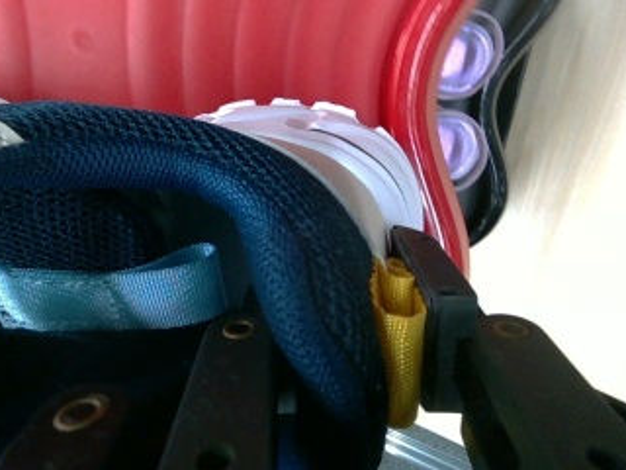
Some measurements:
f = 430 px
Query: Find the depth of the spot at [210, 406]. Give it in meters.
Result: 0.06 meters
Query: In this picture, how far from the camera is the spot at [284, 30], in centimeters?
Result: 15 centimeters
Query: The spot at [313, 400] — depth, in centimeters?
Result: 7 centimeters
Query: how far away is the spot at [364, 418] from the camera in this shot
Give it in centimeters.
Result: 7 centimeters
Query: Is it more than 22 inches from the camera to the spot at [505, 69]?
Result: No
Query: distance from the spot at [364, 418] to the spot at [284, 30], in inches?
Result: 5 inches
